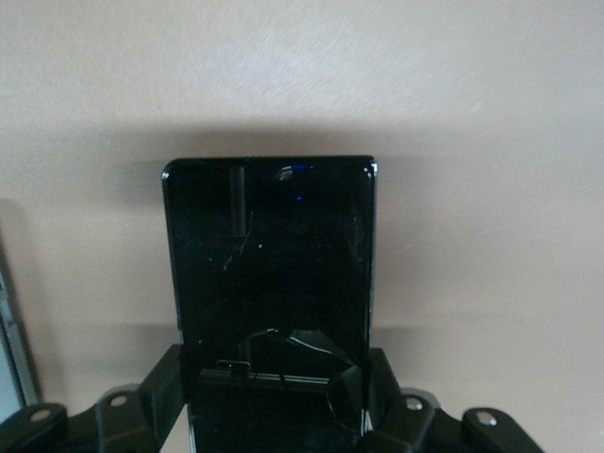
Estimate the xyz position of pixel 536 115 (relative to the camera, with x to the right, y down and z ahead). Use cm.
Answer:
(8.4, -4.1, 13.1)

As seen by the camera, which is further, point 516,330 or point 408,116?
point 516,330

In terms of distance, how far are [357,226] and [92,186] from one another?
3.91 inches

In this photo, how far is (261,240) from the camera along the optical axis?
0.387 feet

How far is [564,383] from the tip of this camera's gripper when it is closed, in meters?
0.129

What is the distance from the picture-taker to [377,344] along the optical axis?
0.157 meters

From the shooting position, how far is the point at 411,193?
0.139 metres

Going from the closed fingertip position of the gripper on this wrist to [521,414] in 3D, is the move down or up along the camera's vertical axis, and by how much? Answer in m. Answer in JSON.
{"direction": "down", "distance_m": 0.027}

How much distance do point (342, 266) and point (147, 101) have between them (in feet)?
0.292

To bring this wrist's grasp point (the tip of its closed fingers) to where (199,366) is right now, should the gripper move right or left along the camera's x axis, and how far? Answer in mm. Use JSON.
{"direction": "left", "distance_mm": 27}

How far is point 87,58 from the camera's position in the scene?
0.124 metres

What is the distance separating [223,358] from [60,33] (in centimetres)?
12.4

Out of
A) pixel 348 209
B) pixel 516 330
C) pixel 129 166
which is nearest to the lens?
pixel 348 209

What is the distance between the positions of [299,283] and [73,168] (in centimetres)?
9.4

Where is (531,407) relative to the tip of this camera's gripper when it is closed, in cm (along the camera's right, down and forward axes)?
(11.6, 2.3, 0.4)

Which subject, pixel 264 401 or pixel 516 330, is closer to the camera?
pixel 264 401

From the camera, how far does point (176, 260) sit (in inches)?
4.83

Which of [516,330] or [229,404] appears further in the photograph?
[516,330]

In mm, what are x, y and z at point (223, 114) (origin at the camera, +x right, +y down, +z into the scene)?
(-29, -40, 130)

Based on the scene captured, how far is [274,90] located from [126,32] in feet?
0.173

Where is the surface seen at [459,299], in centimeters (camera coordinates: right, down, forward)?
(6.4, 3.0, 15.2)

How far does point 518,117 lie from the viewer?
0.432 feet

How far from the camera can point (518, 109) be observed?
0.131 meters

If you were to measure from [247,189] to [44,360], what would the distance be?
0.126 meters

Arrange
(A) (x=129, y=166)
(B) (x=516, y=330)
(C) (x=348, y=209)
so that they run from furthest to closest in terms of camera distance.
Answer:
(B) (x=516, y=330) → (A) (x=129, y=166) → (C) (x=348, y=209)

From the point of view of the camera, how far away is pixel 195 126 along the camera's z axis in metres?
0.131

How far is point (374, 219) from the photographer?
0.117 meters
